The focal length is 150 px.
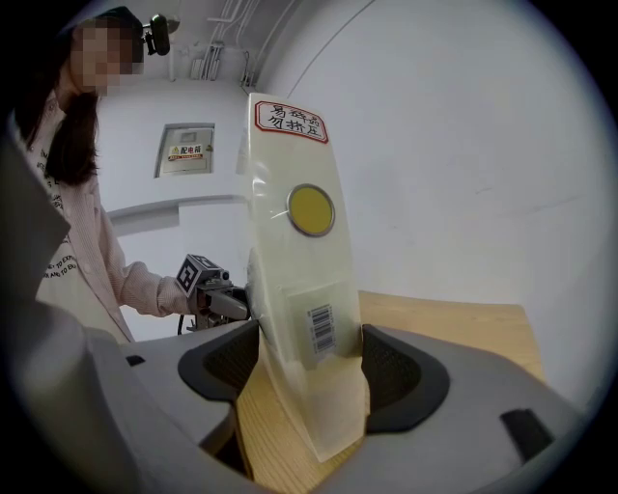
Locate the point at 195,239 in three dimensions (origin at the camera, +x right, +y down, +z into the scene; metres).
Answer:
(-0.799, -0.059, 0.870)

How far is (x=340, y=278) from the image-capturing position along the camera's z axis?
0.099m

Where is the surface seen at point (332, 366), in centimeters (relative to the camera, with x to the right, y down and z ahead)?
(1.7, 8.9, 9.2)

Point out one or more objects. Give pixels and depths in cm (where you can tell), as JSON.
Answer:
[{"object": "folder", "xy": [299, 288], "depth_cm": 8.7}, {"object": "wall sign", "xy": [182, 150]}, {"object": "barcode", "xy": [322, 330], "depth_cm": 9.0}]

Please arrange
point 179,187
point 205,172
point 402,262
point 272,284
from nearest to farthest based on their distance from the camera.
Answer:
point 272,284
point 402,262
point 179,187
point 205,172

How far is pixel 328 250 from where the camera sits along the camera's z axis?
9.7 centimetres

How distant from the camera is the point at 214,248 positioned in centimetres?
93.5

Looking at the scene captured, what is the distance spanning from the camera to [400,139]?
1.204ft

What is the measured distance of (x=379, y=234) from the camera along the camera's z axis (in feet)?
1.651

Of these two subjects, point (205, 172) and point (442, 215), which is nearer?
point (442, 215)

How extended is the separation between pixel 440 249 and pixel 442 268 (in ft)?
0.186

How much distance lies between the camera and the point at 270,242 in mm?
83

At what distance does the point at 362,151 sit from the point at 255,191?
586 millimetres

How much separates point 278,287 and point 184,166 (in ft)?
4.501

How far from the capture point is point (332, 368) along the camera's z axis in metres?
0.093

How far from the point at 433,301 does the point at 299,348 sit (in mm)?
472

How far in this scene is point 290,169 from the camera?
8.9 centimetres

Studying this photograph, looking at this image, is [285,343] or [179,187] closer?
[285,343]
